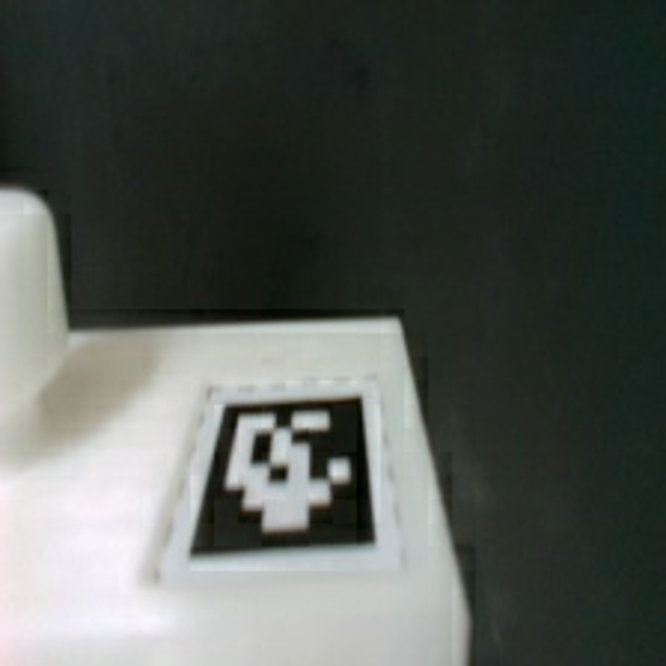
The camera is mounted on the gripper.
Operator: Could you estimate how far point column 593, row 212 is from the camera?
a: 224 mm
b: 79 mm
c: 134 mm
Robot: c
Operator: Check: point column 581, row 292 nearer than 300 mm to camera?
a: No
b: Yes
Robot: b
Operator: Using depth, how far is point column 593, row 212 from point column 625, row 60?
a: 97 mm
b: 48 mm
c: 12 mm
d: 24 mm
Robot: d
